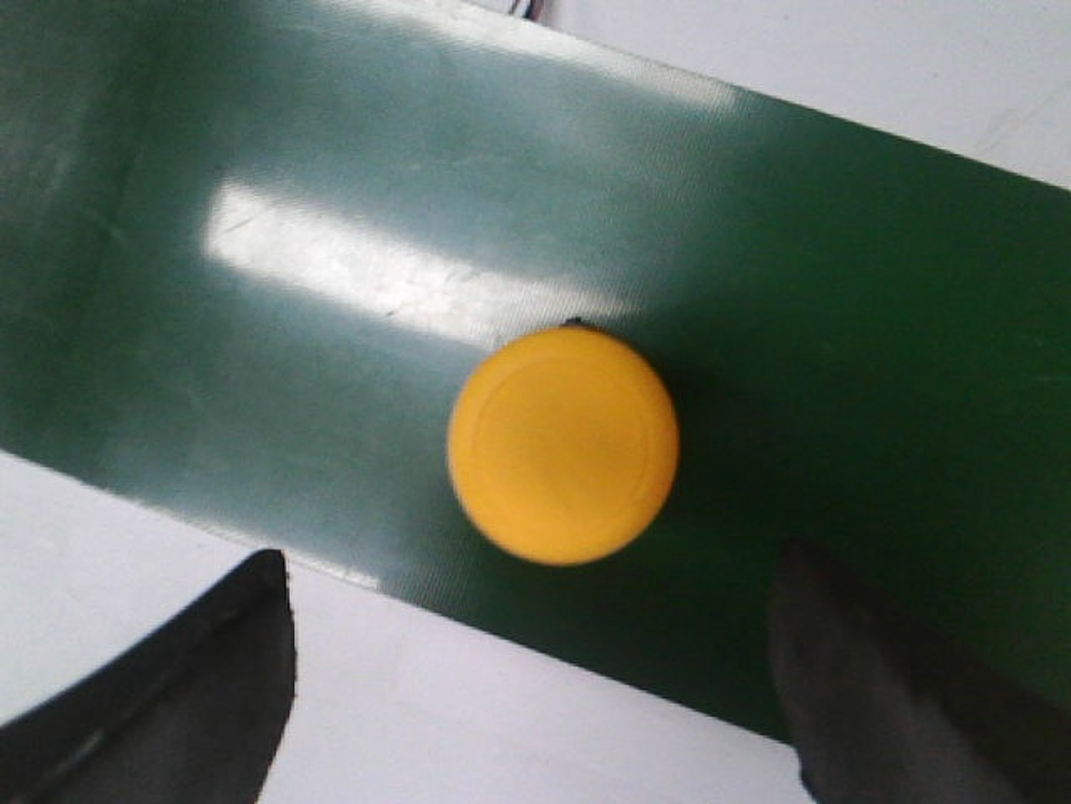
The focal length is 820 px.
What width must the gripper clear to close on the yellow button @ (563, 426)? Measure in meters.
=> 0.041 meters.
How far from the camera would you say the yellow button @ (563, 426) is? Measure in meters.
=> 0.142 meters.
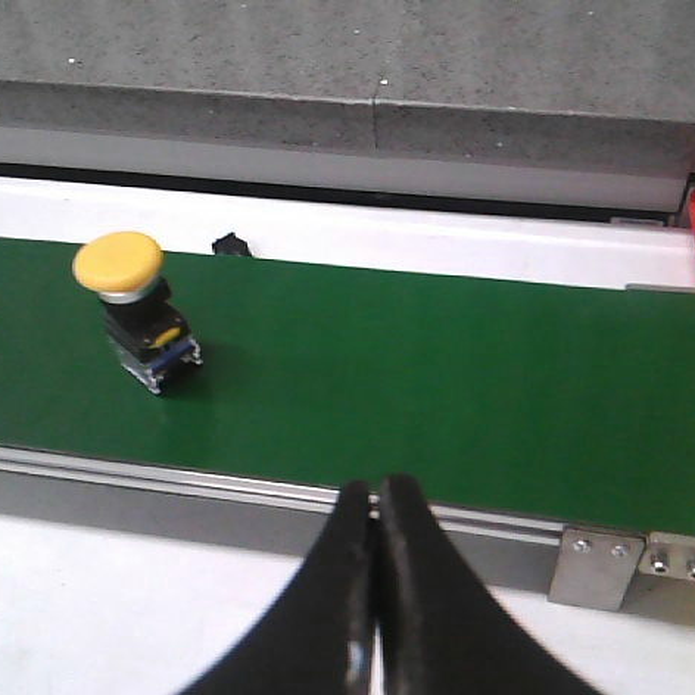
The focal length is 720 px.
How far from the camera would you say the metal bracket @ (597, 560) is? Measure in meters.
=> 0.311 meters.
